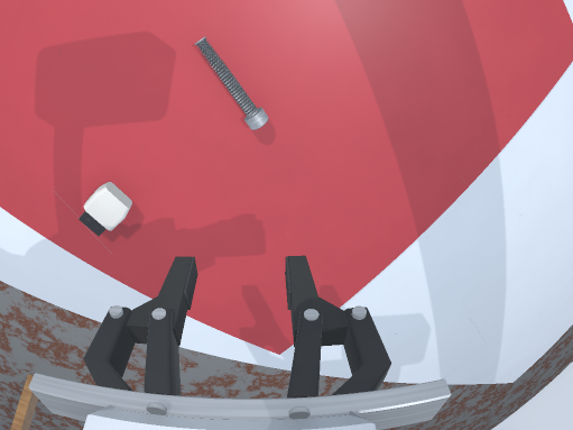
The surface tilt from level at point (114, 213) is 3°.
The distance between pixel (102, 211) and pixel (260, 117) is 9 centimeters.
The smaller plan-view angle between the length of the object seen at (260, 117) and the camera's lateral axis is 58°.
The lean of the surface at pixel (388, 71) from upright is 90°.
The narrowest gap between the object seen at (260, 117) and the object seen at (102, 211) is 7 centimeters.
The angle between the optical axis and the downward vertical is 33°.
